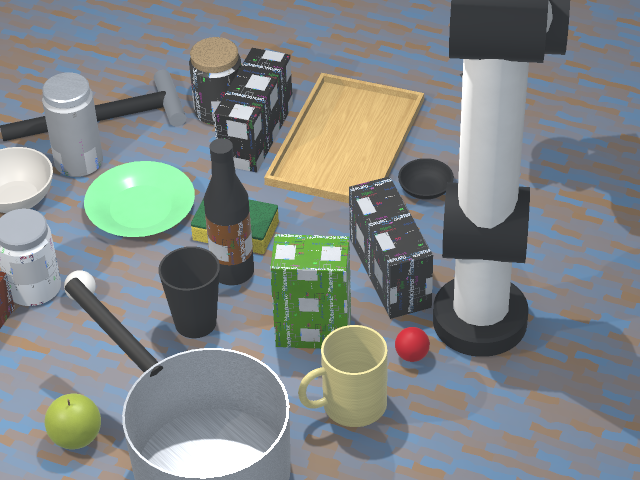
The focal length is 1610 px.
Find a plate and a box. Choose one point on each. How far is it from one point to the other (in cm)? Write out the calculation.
Plate: at (139, 199), depth ≈ 235.8 cm
Box: at (390, 247), depth ≈ 213.3 cm
Offset in the image plane ≈ 36.3 cm
Depth offset = 235.8 − 213.3 = 22.5 cm
Straight-line distance = √(offset in the image plane² + depth offset²) = √(36.3² + 22.5²) = 42.7 cm
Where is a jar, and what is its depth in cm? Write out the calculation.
Location: (28, 257)
Edge pixels: (17, 209), (36, 304)
Size in the image = √((36 − 17)² + (304 − 209)²) = 97 px
Real size ≈ 13.5 cm
Depth = focal length × real size / size in the image = 1610 × 13.5 / 97 = 224.1 cm
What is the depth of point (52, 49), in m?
2.622
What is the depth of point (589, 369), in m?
2.109
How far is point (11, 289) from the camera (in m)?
2.198
